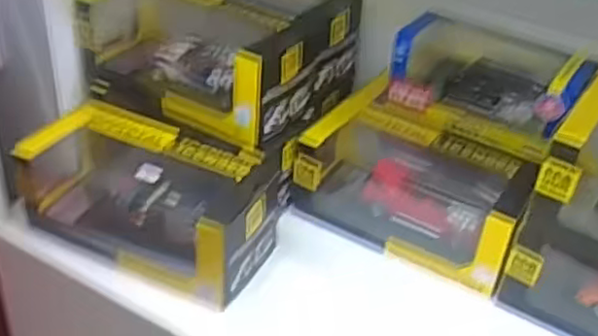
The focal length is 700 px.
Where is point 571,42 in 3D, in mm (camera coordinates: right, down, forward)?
(327, -151, 838)

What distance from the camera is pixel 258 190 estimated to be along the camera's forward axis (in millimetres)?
700

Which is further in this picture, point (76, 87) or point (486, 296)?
point (76, 87)

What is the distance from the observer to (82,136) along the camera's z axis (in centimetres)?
82.8

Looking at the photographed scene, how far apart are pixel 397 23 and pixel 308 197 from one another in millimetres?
275

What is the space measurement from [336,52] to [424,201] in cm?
21.7

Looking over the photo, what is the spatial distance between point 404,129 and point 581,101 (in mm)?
200

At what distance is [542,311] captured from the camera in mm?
687

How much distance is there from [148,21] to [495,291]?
1.814ft

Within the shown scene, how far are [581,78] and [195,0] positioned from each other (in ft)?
1.444

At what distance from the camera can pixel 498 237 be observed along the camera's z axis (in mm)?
683

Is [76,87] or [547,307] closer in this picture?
[547,307]

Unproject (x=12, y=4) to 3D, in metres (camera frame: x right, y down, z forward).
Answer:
(-0.333, -0.190, 0.823)

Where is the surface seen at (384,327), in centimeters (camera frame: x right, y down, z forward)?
(9.4, 17.6, 76.8)

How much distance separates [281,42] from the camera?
2.364ft

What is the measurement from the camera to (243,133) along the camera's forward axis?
73.7cm

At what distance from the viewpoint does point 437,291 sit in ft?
2.448

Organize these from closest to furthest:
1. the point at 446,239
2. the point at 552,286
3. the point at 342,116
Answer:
the point at 552,286
the point at 446,239
the point at 342,116

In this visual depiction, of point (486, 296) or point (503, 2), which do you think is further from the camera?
point (503, 2)

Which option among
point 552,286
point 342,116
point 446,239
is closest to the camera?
point 552,286

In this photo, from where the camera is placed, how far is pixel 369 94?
2.817 ft

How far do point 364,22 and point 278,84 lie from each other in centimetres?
24.1

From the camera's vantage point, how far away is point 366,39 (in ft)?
3.060
